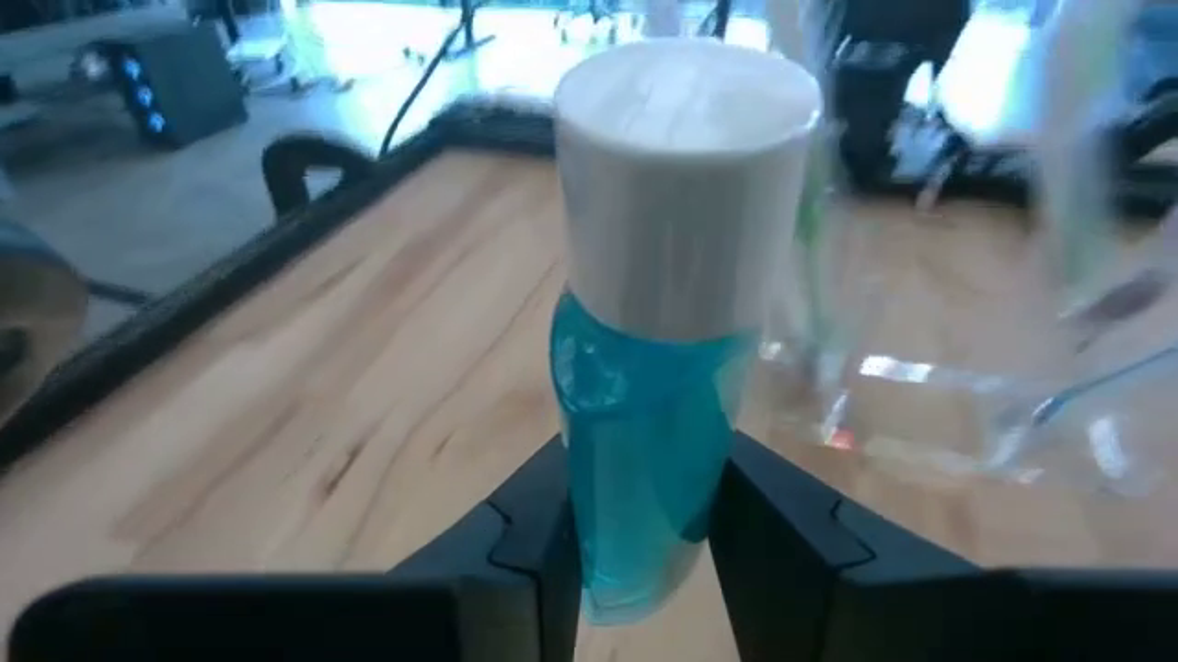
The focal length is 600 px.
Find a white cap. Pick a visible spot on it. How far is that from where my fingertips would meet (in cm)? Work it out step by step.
Where the fingertips would meet: pixel (648, 440), depth ≈ 11.0 cm
White cap: pixel (689, 113), depth ≈ 4.6 cm
Ahead = object depth − fingertip depth = 4.6 − 11.0 = -6.4 cm
Right of the fingertips ≈ -0.3 cm
Down from the fingertips ≈ -3.7 cm
Straight-line distance = √(ahead² + right² + down²) = √((-6.4)² + (-0.3)² + (-3.7)²) = 7.4 cm
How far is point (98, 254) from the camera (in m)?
2.138
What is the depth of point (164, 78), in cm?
284.0
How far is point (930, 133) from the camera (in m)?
0.474
